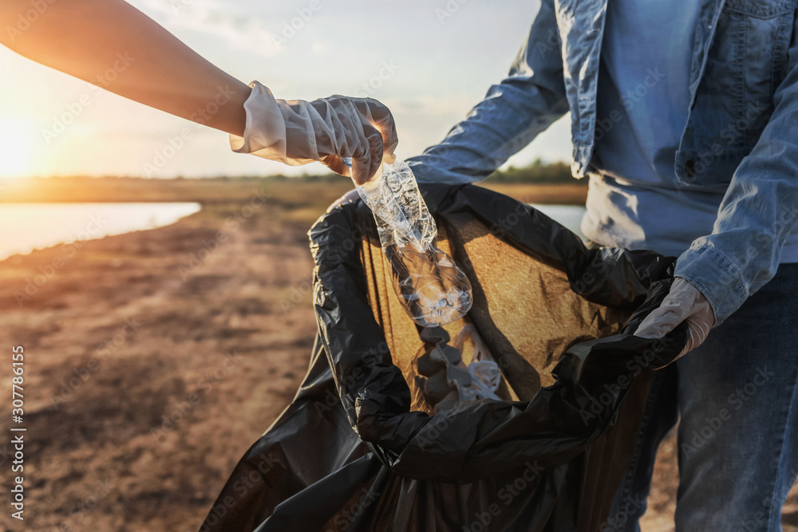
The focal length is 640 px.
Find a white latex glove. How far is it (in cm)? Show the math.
Position in the image: (319, 132)
Edge pixels: (230, 135), (397, 142)
Apparent size = sqrt((397 - 230)**2 + (142 - 135)**2) = 167 px
Actual size ~ 16.9 cm
Distance from the camera = focal length * actual size / apparent size = 640 * 16.9 / 167 = 64.8 cm
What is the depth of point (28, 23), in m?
0.537
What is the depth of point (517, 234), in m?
0.860
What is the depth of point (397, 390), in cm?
65.8
